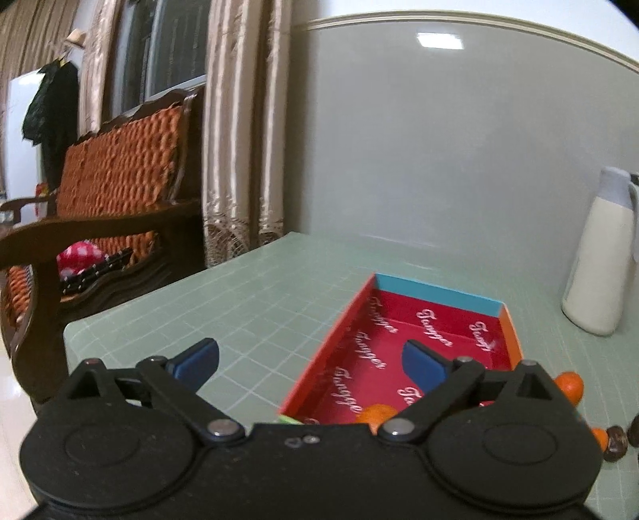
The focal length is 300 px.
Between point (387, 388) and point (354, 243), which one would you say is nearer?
point (387, 388)

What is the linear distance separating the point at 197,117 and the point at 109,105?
126.1cm

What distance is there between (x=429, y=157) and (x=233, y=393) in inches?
21.16

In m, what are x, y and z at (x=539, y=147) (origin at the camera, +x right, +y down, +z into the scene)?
(0.427, -0.231, 0.407)

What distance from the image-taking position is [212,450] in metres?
0.052

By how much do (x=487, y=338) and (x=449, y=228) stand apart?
0.997 feet

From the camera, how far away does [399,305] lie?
34.7 cm

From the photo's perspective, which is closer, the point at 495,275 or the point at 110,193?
the point at 495,275

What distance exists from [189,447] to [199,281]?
40.8cm

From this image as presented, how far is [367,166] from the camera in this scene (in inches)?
23.99

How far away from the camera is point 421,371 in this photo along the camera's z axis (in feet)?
0.377

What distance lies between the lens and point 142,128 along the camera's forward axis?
78.1cm

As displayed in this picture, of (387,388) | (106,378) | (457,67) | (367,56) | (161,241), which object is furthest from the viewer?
(161,241)

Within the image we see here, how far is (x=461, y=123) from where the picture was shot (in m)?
0.478

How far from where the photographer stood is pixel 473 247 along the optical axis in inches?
21.14

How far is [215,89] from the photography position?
576 millimetres

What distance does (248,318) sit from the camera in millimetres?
349

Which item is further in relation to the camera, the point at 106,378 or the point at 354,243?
the point at 354,243

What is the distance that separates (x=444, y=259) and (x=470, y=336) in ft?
0.948

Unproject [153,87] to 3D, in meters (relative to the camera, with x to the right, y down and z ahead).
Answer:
(-0.749, -0.848, 1.052)

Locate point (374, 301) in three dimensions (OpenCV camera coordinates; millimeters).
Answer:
(74, 38, 357)

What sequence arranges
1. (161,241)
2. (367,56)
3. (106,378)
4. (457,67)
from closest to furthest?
(106,378) → (457,67) → (367,56) → (161,241)

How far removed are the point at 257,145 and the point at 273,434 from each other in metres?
0.659
